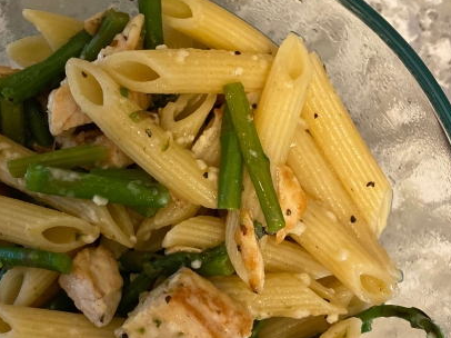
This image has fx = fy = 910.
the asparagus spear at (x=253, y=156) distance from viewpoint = 0.221 meters
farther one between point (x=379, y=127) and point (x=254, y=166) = point (x=379, y=127)
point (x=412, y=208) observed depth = 0.266 meters
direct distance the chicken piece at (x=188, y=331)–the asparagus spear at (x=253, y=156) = 0.046 meters
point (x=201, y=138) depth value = 0.231 meters
